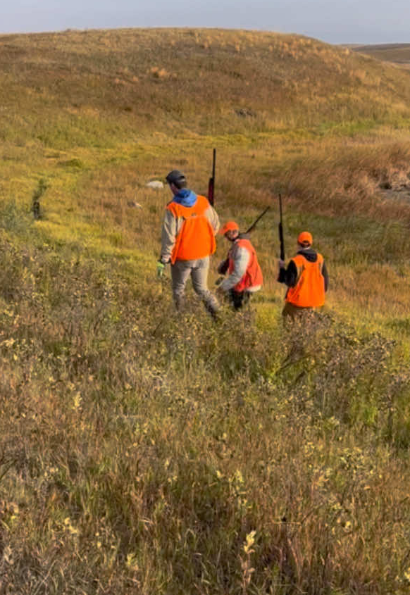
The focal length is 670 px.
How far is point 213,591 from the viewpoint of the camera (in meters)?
3.05

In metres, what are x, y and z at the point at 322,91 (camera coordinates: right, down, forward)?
(9.15, -16.11, 52.57)

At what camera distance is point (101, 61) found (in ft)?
173

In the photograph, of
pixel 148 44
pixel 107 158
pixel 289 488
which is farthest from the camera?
pixel 148 44

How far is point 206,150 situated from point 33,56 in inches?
1019

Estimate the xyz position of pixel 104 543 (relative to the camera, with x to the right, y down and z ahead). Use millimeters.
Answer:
(-469, 1144, 3092)

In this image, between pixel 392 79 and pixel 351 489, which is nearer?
pixel 351 489

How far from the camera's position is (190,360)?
6702 millimetres

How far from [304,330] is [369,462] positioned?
3.73 m

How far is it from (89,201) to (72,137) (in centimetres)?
1485

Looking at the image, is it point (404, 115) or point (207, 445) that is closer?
point (207, 445)

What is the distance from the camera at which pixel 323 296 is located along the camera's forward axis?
9.76 m

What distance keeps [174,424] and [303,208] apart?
19.2m

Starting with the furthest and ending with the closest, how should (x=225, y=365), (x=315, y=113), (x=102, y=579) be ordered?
(x=315, y=113) > (x=225, y=365) > (x=102, y=579)

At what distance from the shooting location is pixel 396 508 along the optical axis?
12.4 ft

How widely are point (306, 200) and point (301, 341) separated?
16.9m

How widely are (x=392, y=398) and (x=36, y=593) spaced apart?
14.3 ft

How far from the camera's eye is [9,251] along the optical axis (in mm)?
11134

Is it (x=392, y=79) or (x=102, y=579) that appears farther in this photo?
(x=392, y=79)

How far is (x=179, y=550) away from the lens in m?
3.20

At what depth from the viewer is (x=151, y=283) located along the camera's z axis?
1219 cm

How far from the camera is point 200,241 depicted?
10042mm

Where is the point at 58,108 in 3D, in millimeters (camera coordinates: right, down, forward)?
(-8878, -11475, 39835)
